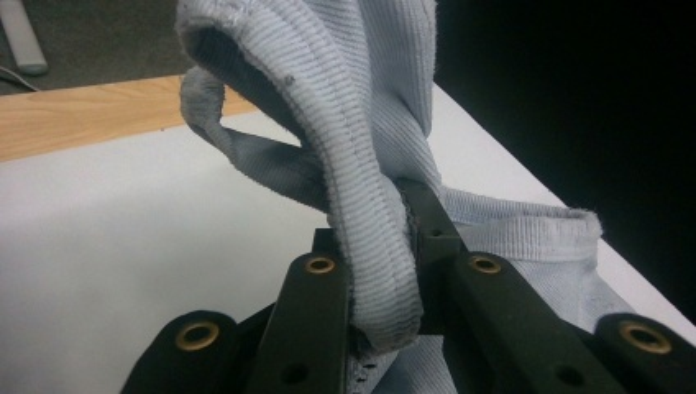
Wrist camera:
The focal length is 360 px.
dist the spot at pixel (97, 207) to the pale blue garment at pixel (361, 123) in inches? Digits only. 10.4
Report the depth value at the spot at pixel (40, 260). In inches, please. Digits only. 9.1
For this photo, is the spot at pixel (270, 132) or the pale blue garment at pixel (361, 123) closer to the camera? pale blue garment at pixel (361, 123)
